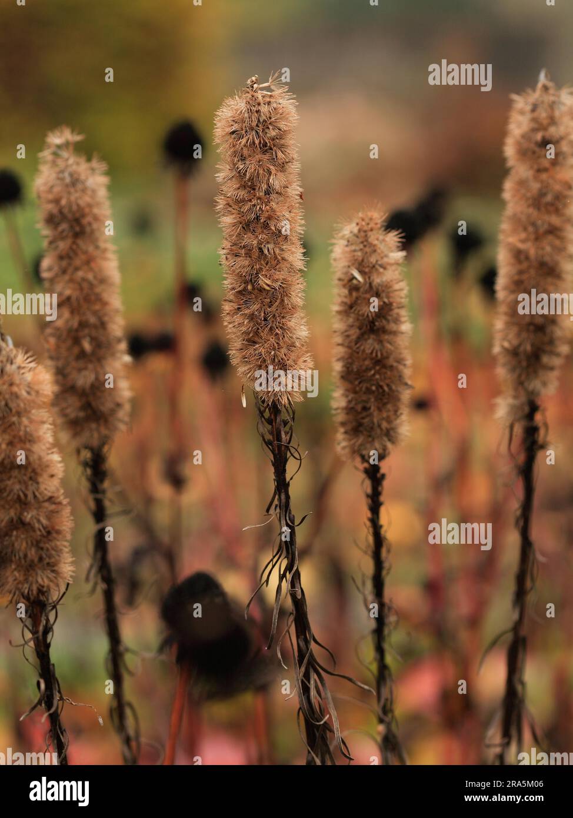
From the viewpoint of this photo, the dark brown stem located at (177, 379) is 69 centimeters away.
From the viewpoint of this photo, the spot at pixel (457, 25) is 68 centimeters away.
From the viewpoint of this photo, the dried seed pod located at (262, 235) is 45 centimeters away.
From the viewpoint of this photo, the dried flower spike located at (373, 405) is 50 centimeters away.
